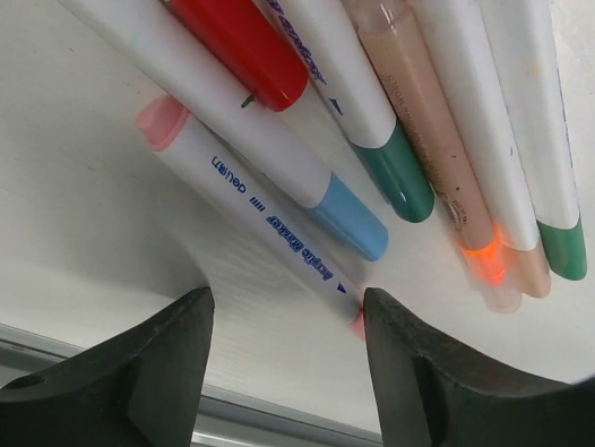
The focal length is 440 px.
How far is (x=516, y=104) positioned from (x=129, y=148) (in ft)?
0.31

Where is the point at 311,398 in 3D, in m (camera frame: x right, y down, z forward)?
(0.007, 0.082, 0.203)

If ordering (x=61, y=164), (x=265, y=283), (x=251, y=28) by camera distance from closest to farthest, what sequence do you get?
1. (x=251, y=28)
2. (x=61, y=164)
3. (x=265, y=283)

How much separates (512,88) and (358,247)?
0.188ft

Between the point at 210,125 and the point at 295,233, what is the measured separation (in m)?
0.04

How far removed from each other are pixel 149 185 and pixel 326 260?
5.6 cm

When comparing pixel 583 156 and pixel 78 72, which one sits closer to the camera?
pixel 78 72

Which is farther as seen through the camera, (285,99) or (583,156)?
(583,156)

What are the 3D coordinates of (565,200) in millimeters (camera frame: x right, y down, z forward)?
(77, -7, 126)

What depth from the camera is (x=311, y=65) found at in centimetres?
9.5

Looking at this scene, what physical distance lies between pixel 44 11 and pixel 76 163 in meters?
0.04

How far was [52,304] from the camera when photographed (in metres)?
0.14

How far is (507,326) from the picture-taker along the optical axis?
0.18 meters

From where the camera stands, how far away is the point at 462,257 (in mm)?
150

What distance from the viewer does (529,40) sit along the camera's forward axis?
0.09m

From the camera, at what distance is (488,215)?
128mm

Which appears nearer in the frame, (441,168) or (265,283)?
(441,168)

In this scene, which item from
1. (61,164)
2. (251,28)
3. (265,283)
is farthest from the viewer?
(265,283)

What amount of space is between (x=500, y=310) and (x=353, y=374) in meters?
0.07

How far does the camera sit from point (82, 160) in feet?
0.36

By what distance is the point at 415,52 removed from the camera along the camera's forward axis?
0.315ft

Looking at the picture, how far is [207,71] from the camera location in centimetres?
9.5

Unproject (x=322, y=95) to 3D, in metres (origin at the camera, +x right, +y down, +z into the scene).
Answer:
(0.006, -0.029, 0.103)
